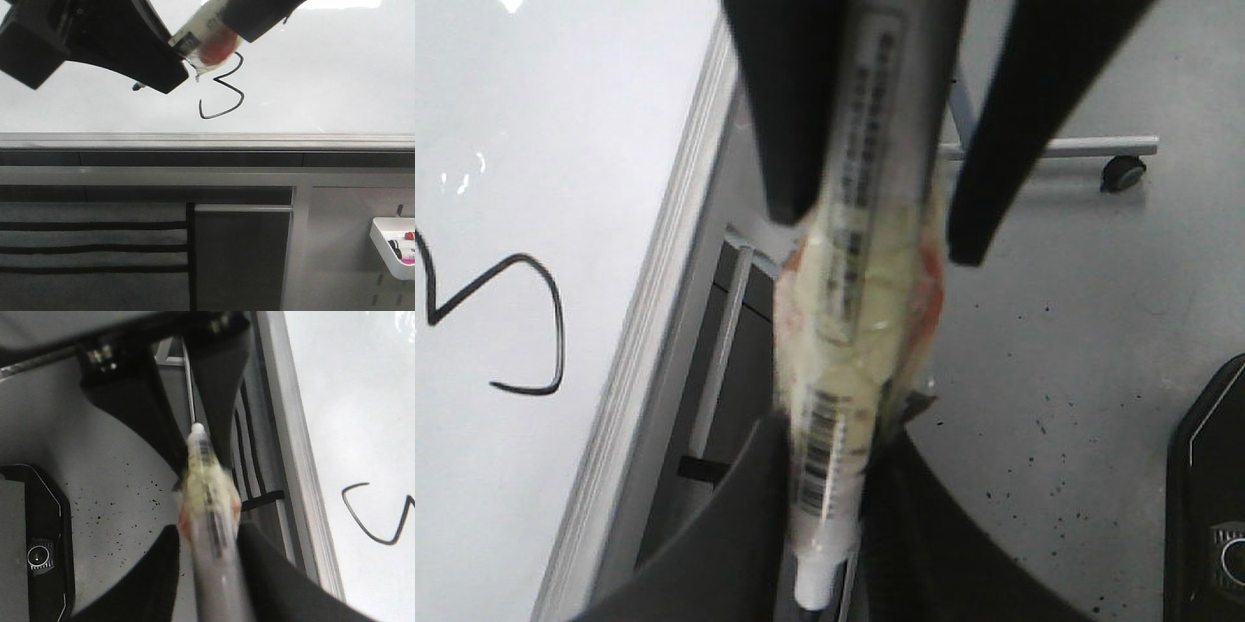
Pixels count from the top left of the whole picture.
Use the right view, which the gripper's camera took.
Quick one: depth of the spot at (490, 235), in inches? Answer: 10.0 in
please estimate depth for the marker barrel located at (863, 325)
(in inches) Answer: 3.4 in
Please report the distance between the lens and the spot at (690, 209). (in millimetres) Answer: 302 mm
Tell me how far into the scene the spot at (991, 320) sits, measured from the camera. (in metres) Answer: 1.089 m
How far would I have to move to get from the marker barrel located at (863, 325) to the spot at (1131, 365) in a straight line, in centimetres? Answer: 101.4 cm
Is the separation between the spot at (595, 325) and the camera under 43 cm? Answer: yes
